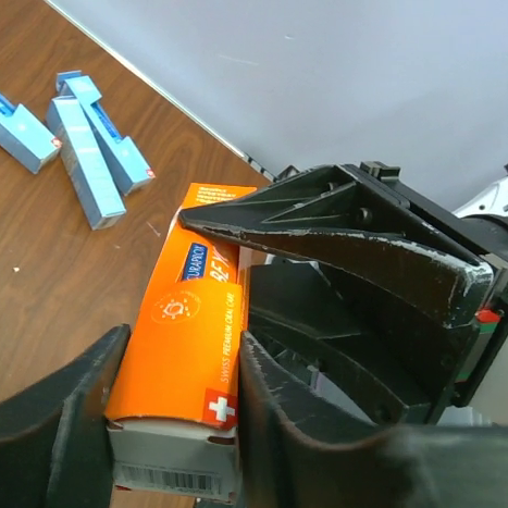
Input: Do you know how wide the light blue box near 82,157 is?
a) 3.5 inches
b) 0.9 inches
c) 6.8 inches
d) 1.7 inches
Output: d)
Input: Checking: how far is the light blue box near 82,157 from my camera right now?
a) 28.0 inches
b) 19.3 inches
Output: b)
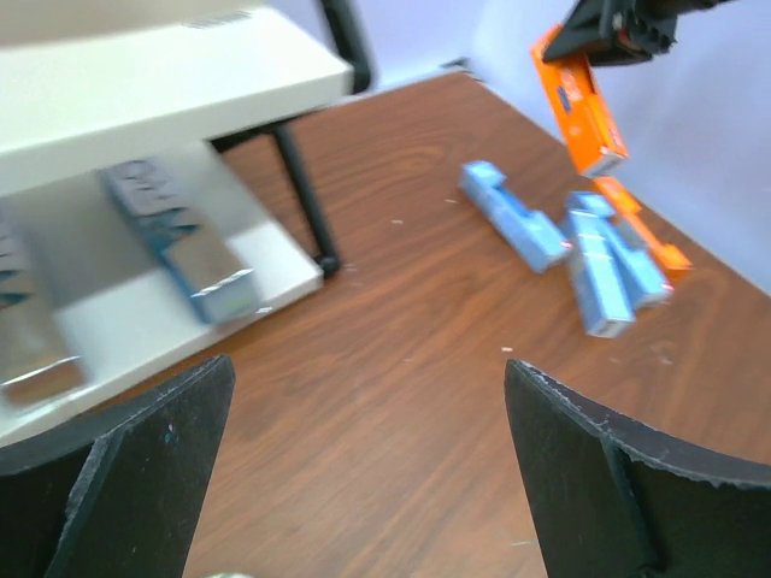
Input: Checking: how far is the light blue box near 528,229 from my camera right now?
a) 86.6 inches
b) 42.9 inches
c) 21.3 inches
Output: c)
